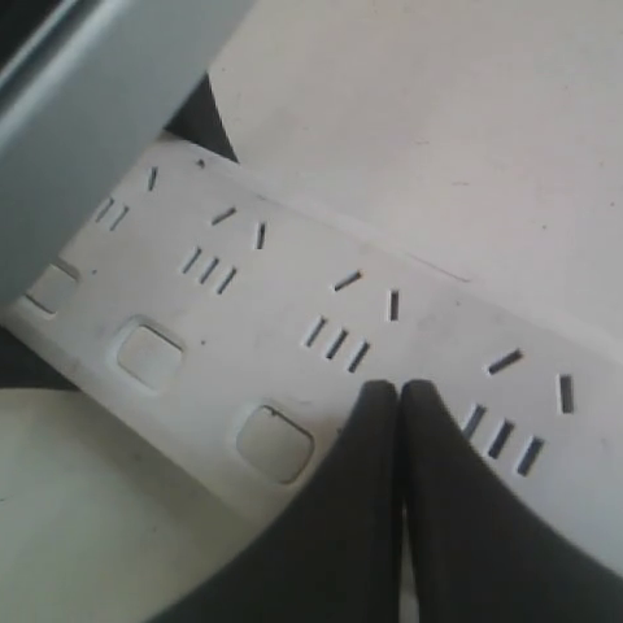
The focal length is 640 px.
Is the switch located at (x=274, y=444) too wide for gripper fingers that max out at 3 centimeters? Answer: no
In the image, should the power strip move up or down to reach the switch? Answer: down
